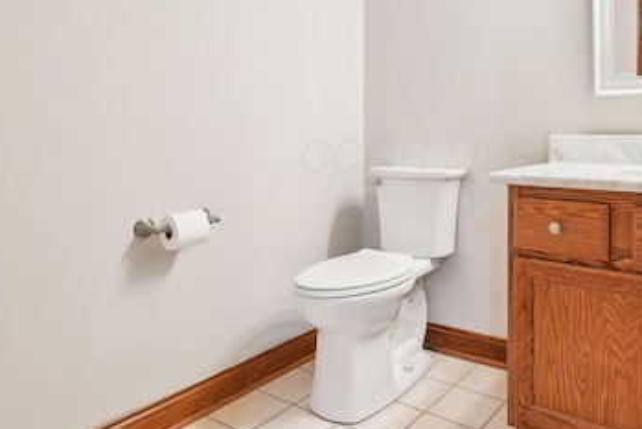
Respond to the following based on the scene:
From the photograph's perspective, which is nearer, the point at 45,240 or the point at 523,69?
the point at 45,240

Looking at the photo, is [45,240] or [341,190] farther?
[341,190]

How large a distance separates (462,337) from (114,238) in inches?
54.6

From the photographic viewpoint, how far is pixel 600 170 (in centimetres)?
145

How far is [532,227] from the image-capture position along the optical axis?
53.8 inches

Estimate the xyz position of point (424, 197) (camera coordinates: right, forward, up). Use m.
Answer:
(0.43, 2.03, 0.07)

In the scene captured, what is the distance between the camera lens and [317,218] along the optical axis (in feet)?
7.48

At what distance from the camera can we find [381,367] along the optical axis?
6.05 ft

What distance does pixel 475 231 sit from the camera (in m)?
2.06

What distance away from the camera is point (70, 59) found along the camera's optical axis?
1.54m

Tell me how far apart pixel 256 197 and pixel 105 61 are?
71 centimetres

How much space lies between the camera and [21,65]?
4.79ft

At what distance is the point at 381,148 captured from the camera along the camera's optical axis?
2.36m

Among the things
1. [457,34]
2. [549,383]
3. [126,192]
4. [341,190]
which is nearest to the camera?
[549,383]

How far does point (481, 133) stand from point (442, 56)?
15.2 inches

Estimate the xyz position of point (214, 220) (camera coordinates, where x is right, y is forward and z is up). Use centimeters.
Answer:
(-34, 181, -1)

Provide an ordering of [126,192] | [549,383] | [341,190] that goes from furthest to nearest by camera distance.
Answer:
[341,190]
[126,192]
[549,383]

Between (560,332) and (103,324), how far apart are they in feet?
4.36

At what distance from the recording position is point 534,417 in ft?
4.67

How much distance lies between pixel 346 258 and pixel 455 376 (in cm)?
64

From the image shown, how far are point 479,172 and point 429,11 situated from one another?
0.74m

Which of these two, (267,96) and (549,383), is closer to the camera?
(549,383)

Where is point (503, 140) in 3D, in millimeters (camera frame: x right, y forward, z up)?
(746, 1930, 299)
